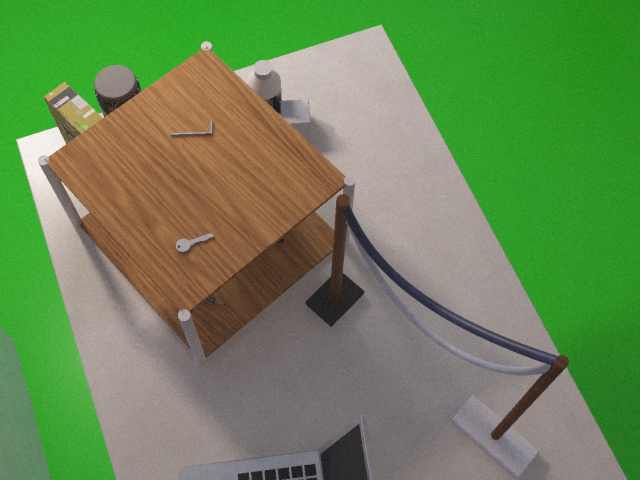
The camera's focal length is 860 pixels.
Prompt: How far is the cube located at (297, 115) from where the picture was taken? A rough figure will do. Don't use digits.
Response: One hundred forty-three centimetres

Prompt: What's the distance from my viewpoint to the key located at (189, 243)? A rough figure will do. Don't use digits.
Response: One hundred sixteen centimetres

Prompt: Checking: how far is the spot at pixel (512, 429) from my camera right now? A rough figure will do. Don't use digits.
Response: One hundred twenty-five centimetres

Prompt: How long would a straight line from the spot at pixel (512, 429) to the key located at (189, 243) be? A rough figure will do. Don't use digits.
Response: Fifty-four centimetres

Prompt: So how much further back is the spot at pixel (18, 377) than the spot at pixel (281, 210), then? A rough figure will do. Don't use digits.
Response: Eighty-eight centimetres

